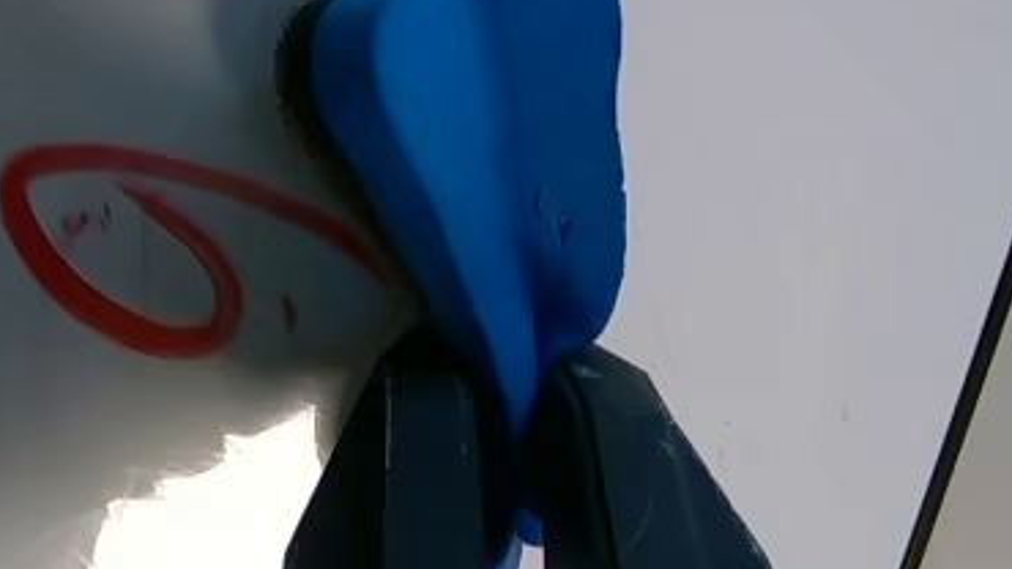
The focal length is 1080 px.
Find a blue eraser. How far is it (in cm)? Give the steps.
Location: (499, 124)
Opposite edges: (387, 238), (617, 86)
Apparent size = sqrt((617 - 387)**2 + (238 - 86)**2) = 276 px
True size ~ 3.0 cm
Depth = focal length * true size / apparent size = 1080 * 3.0 / 276 = 11.7 cm
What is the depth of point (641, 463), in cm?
9.7
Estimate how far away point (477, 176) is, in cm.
10.7
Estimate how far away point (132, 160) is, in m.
0.117
